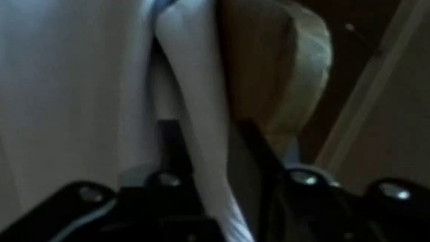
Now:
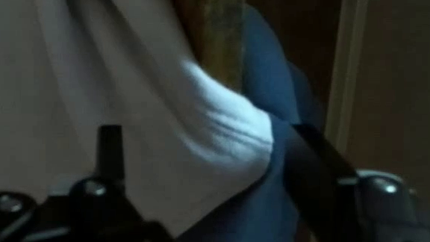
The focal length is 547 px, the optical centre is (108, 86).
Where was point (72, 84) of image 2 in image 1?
[126, 142]
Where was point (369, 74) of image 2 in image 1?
[345, 174]
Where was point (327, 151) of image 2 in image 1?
on the gripper
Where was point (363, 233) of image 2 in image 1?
on the gripper
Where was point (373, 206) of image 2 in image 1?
on the gripper
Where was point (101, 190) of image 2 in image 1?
on the gripper
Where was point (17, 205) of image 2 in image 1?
on the gripper
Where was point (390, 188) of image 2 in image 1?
on the gripper
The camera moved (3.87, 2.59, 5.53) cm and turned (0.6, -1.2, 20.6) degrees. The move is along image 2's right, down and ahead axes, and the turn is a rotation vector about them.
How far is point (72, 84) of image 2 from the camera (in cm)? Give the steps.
Match in image 1: (126, 142)
Lens distortion: small
Corrected for the turn = (126, 142) rotated by (-0.6, 1.2, -20.6) degrees = (157, 136)
Parallax in x = 157 - 72 = 85 px
Pixels from centre = 157 - 108 = 49 px
Depth = (focal length * move right - pixels from centre * move ahead) / parallax = (547 * 3.87 - 49 * 5.53) / 85 = (2116.89 - 270.97) / 85 = 1845.92 / 85 = 21.7 cm
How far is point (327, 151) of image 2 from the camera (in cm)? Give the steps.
Match in image 1: it moves with the camera, so can't triangulate
Depth by eye ~ 14.5 cm
